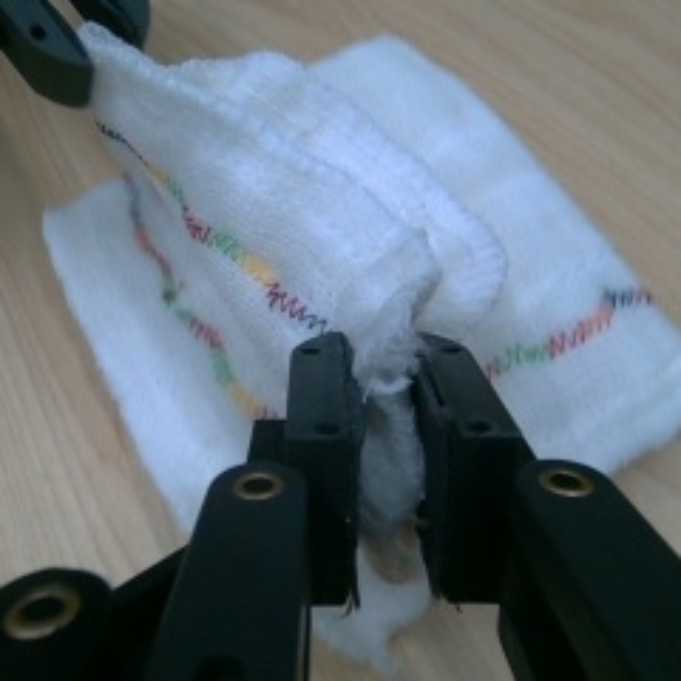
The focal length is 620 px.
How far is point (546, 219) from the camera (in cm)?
14.9
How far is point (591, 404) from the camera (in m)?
0.133
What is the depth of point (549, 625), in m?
0.067
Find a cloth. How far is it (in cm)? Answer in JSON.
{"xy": [333, 202], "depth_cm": 10.1}
